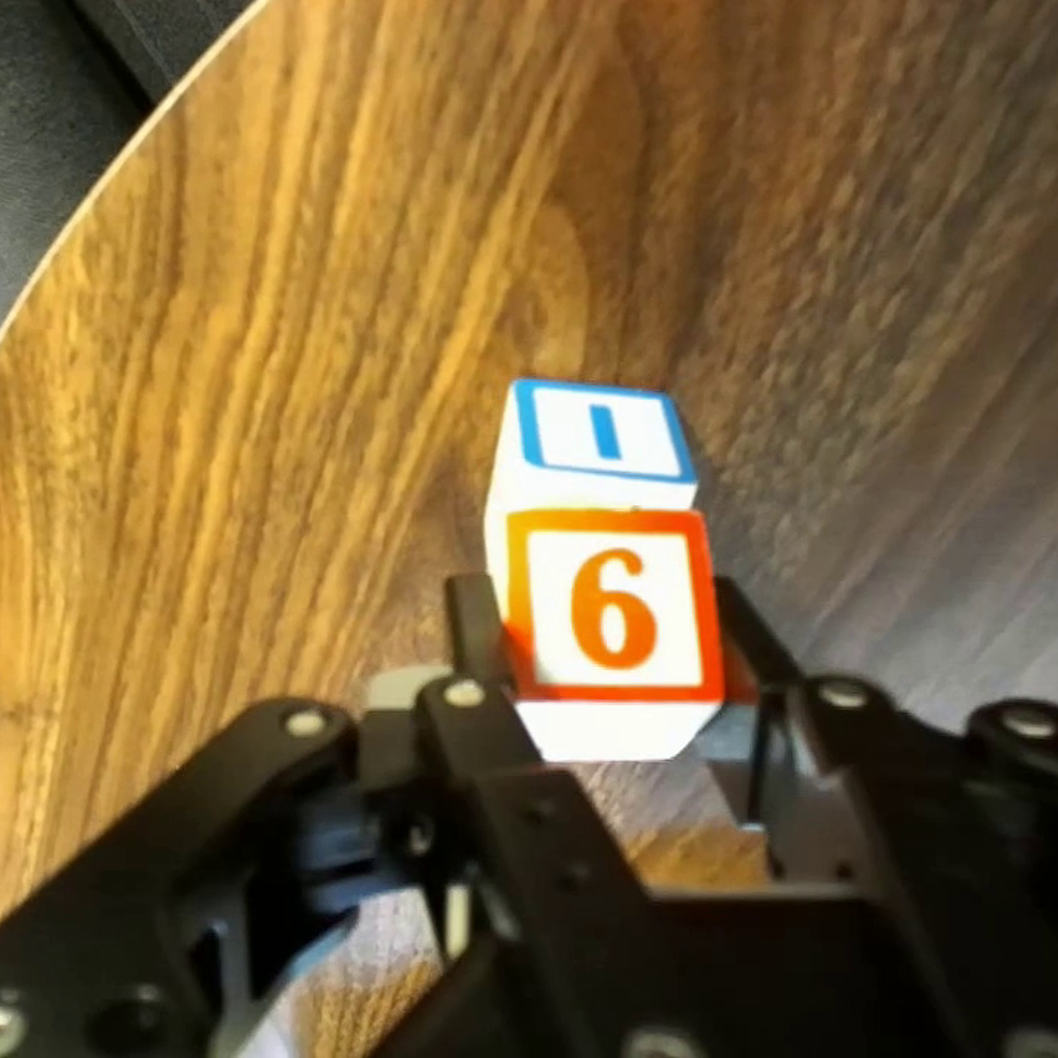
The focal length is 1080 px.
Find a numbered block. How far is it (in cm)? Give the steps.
Position in the image: (614, 637)
Opposite edges: (614, 510), (614, 758)
Apparent span = 758 - 510 = 248 px
Physical span: about 3.7 cm
Distance = focal length * physical span / apparent span = 1080 * 3.7 / 248 = 16.1 cm
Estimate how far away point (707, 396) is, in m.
0.194
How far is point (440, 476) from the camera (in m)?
0.214
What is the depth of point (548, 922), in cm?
8.2
